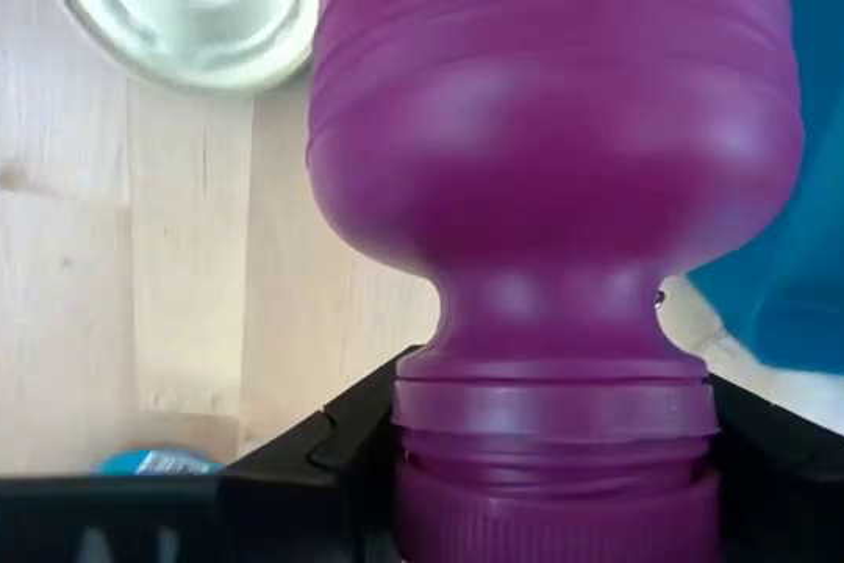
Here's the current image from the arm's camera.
Please tell me the depth of the pink bottle near (557, 138) as seen from the camera.
A. 8 centimetres
B. 6 centimetres
C. 4 centimetres
D. 12 centimetres

B. 6 centimetres

In the wrist cam, what up/down offset separates the end effector's pointing axis from the pink bottle near (557, 138)?
A. 5 centimetres up
B. 5 centimetres down

A. 5 centimetres up

